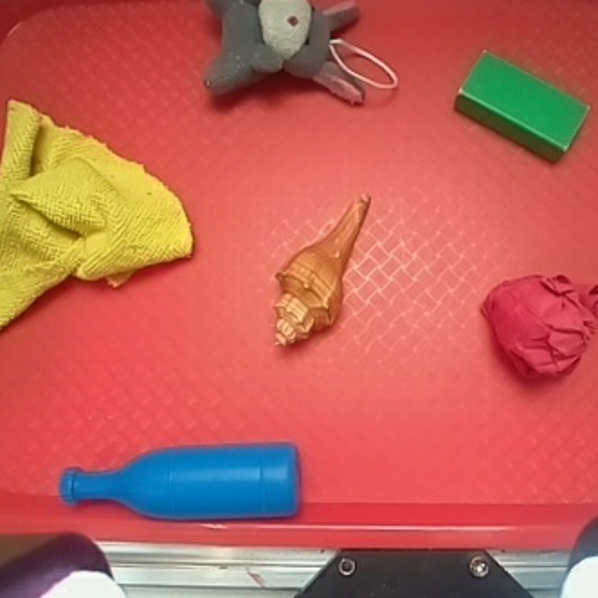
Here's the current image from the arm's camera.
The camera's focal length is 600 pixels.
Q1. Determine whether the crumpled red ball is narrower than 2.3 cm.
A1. no

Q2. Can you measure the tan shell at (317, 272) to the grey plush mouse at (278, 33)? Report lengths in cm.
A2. 12.5 cm

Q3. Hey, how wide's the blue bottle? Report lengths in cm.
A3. 3.3 cm

